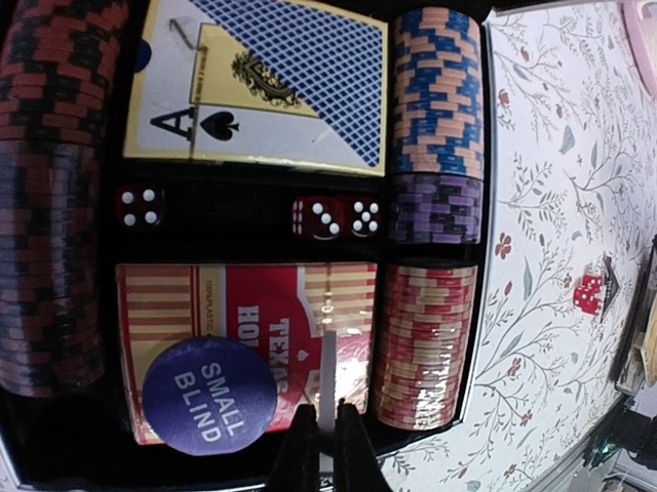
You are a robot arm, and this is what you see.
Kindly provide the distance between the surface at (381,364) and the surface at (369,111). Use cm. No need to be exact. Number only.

10

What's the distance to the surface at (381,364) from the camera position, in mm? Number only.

133

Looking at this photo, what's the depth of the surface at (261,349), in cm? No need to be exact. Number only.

11

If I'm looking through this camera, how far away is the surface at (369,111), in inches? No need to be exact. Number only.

5

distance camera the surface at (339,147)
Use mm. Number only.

117

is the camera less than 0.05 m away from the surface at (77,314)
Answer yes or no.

no

